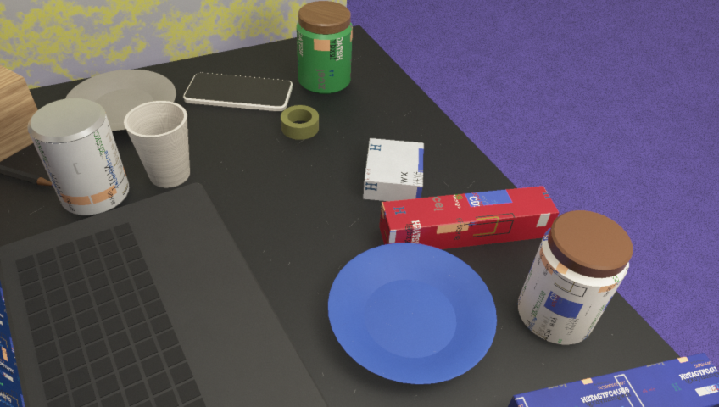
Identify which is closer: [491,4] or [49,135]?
[49,135]

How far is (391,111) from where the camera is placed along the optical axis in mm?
799

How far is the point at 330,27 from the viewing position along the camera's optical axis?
74.7cm

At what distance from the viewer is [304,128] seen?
735 mm

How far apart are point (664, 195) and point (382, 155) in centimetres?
130.6

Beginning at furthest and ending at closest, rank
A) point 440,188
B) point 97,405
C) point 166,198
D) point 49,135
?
point 440,188 → point 166,198 → point 49,135 → point 97,405

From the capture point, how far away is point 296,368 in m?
0.501

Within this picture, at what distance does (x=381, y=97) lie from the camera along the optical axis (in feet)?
2.695

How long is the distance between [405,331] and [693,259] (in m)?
1.262

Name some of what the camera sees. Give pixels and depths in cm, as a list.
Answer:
- plate [412, 313]: 55.7 cm
- jar [574, 275]: 47.7 cm
- box [393, 170]: 66.4 cm

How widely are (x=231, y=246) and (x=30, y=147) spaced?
12.56 inches

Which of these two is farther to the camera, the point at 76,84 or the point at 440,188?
the point at 76,84

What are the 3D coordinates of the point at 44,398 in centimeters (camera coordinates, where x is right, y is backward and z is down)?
(-26.0, -47.2, 16.1)

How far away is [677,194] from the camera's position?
1.671 metres

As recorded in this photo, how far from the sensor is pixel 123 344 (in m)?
0.509

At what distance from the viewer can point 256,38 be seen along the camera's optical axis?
99.0 cm

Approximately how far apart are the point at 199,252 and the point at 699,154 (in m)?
1.750

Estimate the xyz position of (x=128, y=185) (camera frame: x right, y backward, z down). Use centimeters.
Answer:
(-26.7, -66.0, -2.1)
